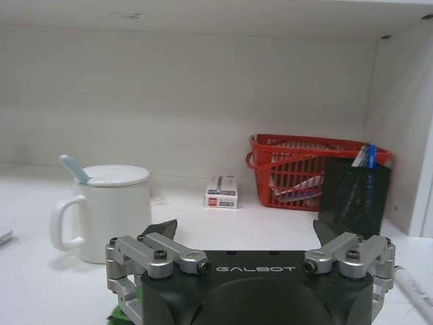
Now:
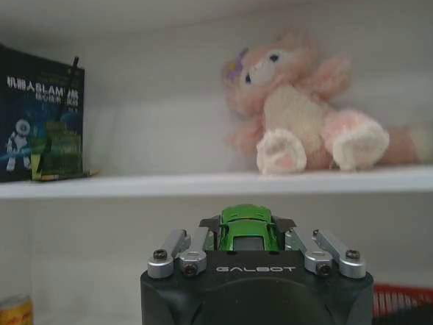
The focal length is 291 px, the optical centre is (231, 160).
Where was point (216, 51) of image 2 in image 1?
out of view
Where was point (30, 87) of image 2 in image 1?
out of view
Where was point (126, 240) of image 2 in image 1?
[75, 90]
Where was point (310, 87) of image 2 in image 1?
out of view
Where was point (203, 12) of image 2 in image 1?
out of view
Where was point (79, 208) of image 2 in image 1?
[21, 53]
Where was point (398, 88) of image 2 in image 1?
out of view
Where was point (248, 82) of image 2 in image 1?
out of view
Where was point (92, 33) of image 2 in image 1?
out of view
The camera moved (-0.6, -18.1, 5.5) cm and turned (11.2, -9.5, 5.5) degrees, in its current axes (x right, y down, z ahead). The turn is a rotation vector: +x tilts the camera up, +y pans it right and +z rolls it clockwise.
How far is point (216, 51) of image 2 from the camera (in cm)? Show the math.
Match in image 1: out of view, so can't triangulate
Depth ≈ 61.3 cm
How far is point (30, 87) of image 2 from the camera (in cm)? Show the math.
Match in image 1: out of view, so can't triangulate
Depth ≈ 57.7 cm
